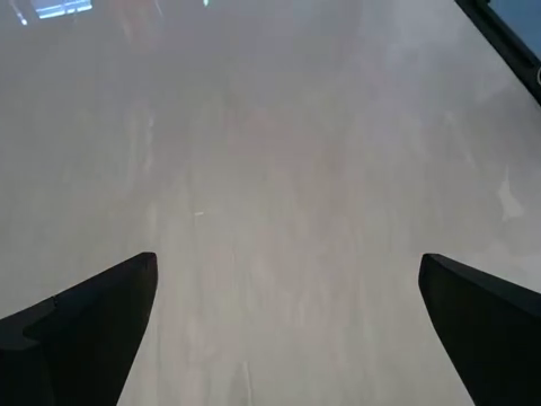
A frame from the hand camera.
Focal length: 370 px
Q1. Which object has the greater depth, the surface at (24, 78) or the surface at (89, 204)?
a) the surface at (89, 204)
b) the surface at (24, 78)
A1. b

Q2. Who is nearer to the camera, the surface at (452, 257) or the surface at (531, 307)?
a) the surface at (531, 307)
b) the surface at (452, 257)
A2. a

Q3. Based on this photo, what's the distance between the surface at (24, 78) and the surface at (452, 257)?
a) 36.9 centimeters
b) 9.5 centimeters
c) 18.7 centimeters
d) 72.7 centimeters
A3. a

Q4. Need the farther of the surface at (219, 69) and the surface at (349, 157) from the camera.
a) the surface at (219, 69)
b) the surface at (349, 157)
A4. a

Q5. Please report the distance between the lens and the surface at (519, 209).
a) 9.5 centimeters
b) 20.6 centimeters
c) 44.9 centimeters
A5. b

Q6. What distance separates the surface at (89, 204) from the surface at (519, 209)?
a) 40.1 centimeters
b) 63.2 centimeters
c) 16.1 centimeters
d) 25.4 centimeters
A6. d

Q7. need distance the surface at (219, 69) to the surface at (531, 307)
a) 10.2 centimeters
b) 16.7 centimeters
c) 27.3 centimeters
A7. c

